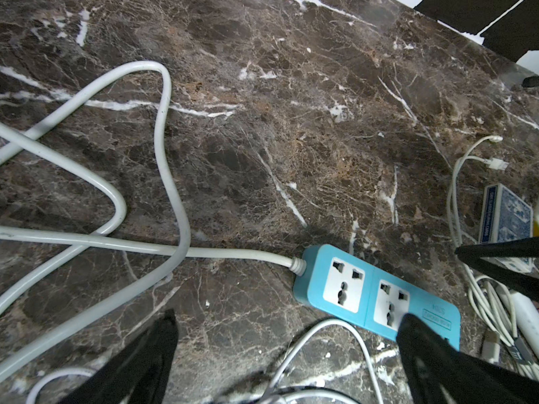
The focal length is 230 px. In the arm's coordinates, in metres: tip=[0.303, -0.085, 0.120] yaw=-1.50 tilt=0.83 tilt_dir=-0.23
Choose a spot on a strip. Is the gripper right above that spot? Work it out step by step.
Strip: at (368, 293)
Where the gripper would land: (243, 299)
Error right in the image ≈ 0.101 m
Error up in the image ≈ 0.004 m
Image right, in the arm's axes = (cos(yaw), sin(yaw)) = (cos(-1.50), sin(-1.50)) = (0.071, -0.997)
Image up, in the arm's axes = (-sin(yaw), cos(yaw)) = (0.997, 0.071)
Move = error right × image right + error up × image up = 0.101 × (0.071, -0.997) + 0.004 × (0.997, 0.071) = (0.011, -0.100) m
Goal = tip + move = (0.303, -0.085) + (0.011, -0.100) = (0.314, -0.185) m
Length of the move = √(0.011² + (-0.100)²) = 0.101 m
Lined up (within 0.02 m)? 0.101 ≥ 0.02, so no
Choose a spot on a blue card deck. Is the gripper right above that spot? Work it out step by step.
Blue card deck: at (506, 216)
Where the gripper would land: (243, 299)
Error right in the image ≈ 0.332 m
Error up in the image ≈ 0.085 m
Image right, in the arm's axes = (cos(yaw), sin(yaw)) = (cos(-1.50), sin(-1.50)) = (0.071, -0.997)
Image up, in the arm's axes = (-sin(yaw), cos(yaw)) = (0.997, 0.071)
Move = error right × image right + error up × image up = 0.332 × (0.071, -0.997) + 0.085 × (0.997, 0.071) = (0.108, -0.325) m
Goal = tip + move = (0.303, -0.085) + (0.108, -0.325) = (0.411, -0.410) m
Length of the move = √(0.108² + (-0.325)²) = 0.342 m
Lined up (within 0.02 m)? 0.342 ≥ 0.02, so no
